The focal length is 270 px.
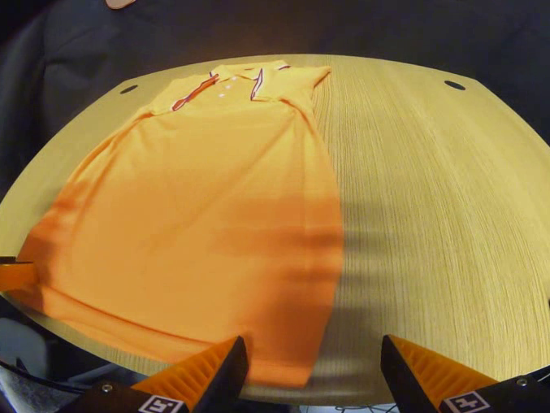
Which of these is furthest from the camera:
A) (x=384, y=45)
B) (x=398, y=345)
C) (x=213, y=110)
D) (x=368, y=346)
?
(x=384, y=45)

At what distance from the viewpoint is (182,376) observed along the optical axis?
9.1 cm

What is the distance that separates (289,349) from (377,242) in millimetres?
109

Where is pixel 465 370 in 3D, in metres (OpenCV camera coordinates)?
(0.084, 0.081, 0.070)

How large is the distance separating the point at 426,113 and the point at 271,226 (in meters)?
0.321

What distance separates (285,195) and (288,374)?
0.522 feet

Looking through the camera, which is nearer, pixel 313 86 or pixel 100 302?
pixel 100 302

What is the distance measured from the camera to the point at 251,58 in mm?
582

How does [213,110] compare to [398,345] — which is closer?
[398,345]

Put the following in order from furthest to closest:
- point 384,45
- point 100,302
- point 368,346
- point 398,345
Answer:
1. point 384,45
2. point 100,302
3. point 368,346
4. point 398,345

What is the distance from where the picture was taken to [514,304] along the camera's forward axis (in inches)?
4.98

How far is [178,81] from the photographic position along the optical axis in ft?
1.605

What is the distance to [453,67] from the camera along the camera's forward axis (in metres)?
0.501

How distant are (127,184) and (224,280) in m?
0.181

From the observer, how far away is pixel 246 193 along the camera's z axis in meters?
0.232

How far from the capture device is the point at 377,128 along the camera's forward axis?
0.297 meters

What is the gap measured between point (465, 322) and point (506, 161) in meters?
0.276

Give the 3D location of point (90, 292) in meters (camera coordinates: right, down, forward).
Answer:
(-0.165, 0.076, 0.174)

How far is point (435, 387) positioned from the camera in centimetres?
6.5

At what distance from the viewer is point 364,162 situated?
251 mm

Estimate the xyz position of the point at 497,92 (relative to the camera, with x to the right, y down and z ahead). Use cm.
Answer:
(64.4, -43.2, 49.7)

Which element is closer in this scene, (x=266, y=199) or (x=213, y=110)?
(x=266, y=199)

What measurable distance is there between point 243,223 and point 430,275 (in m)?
0.153
